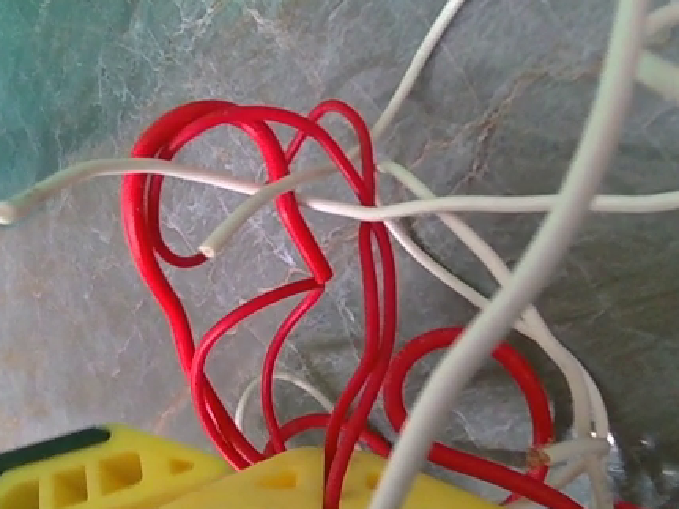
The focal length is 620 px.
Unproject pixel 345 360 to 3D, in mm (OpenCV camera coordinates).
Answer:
(1, 22, 131)

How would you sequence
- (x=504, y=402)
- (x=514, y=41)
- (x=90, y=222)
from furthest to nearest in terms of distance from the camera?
(x=90, y=222)
(x=504, y=402)
(x=514, y=41)

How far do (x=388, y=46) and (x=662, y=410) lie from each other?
0.067 metres

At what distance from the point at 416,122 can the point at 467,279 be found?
1.06 inches

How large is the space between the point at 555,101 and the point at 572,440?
5.0cm

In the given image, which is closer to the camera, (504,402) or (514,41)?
(514,41)

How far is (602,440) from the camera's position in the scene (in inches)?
3.59

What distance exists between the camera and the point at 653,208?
0.077m

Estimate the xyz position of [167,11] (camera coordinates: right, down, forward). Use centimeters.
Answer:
(-3.9, -5.5, 13.8)

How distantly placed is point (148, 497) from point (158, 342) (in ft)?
0.259

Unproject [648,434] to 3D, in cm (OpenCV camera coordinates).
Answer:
(4.3, 2.5, 8.7)

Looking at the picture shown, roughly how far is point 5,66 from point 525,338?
8.33 inches

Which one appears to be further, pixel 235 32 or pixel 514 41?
pixel 235 32

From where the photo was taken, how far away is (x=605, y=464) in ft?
0.301

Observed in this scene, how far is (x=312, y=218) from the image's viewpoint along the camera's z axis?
4.91 inches

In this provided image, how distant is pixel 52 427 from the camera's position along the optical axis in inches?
13.05

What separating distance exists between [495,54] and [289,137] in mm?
49

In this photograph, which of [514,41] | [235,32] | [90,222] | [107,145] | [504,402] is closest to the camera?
[514,41]

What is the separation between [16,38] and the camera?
206 mm

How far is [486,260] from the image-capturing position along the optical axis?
0.097m

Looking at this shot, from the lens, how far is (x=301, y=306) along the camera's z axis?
131 millimetres

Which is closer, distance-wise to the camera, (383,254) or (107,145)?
(383,254)

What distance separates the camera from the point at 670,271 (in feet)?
0.255
